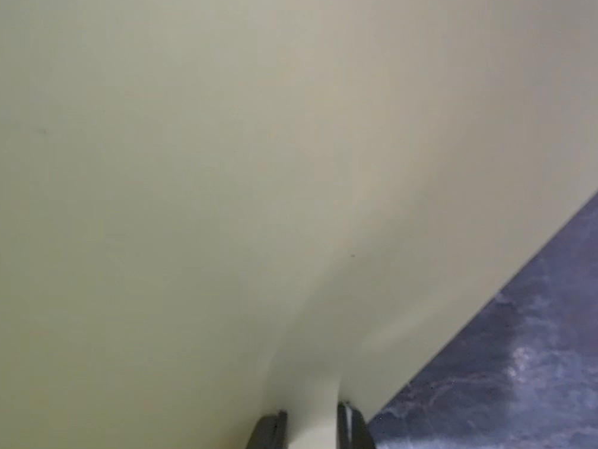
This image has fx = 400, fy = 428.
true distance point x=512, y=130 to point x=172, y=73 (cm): 6
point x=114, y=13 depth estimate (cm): 8
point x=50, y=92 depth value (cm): 8
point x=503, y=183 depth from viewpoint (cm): 7
